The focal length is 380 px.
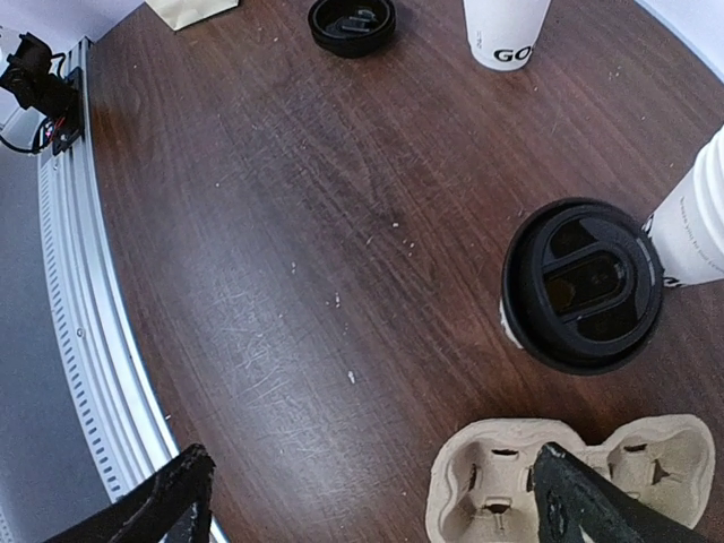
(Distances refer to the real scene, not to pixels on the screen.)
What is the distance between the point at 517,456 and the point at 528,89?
0.32 metres

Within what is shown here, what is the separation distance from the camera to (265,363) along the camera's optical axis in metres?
0.30

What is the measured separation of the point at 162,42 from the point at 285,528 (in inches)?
24.70

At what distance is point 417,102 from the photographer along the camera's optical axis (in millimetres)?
331

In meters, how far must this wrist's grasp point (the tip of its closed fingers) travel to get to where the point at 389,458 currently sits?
0.20

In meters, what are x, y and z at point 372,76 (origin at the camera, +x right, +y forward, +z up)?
(0.005, 0.349, 0.190)

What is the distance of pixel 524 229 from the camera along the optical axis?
176mm

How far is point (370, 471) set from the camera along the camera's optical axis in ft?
0.88

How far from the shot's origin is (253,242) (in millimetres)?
330

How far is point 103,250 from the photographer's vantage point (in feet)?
1.21

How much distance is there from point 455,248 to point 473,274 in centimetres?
2.5

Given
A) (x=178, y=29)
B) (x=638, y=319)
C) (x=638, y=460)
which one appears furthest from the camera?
(x=178, y=29)

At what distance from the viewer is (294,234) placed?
0.32m

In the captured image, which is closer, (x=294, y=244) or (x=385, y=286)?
(x=385, y=286)

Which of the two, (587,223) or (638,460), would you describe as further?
(638,460)

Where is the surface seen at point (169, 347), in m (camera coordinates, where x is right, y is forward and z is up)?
(-0.186, 0.323, -0.075)

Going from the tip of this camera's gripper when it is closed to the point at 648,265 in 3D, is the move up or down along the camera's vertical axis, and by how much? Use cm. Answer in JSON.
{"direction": "up", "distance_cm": 5.6}

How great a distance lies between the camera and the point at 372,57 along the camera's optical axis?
13.97 inches

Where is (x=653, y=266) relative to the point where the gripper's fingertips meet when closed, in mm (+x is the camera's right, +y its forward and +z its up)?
(135, 57, 55)

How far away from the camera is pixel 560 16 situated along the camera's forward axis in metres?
0.33

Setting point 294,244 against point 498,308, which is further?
point 294,244

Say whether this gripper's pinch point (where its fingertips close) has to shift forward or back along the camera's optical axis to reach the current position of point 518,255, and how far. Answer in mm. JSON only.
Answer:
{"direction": "forward", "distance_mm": 82}

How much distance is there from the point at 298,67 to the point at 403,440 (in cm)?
37.5

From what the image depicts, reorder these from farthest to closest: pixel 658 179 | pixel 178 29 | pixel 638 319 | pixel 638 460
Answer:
pixel 178 29, pixel 658 179, pixel 638 460, pixel 638 319

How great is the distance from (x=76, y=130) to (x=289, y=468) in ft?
1.76

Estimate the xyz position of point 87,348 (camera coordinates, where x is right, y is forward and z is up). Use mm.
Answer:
(-311, 342, -89)

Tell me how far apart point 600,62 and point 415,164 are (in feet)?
0.77
